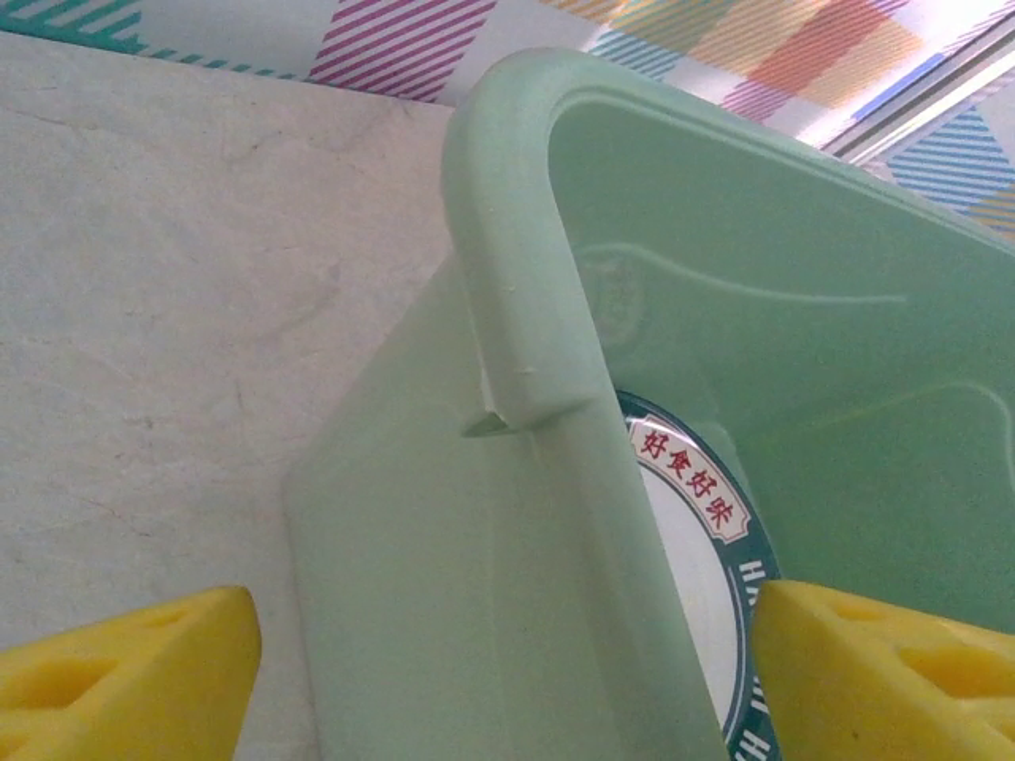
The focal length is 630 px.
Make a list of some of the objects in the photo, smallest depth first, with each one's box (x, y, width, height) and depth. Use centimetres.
- green plastic bin: [287, 51, 728, 710]; 11.4 cm
- colorful striped cloth: [0, 0, 1015, 144]; 53.5 cm

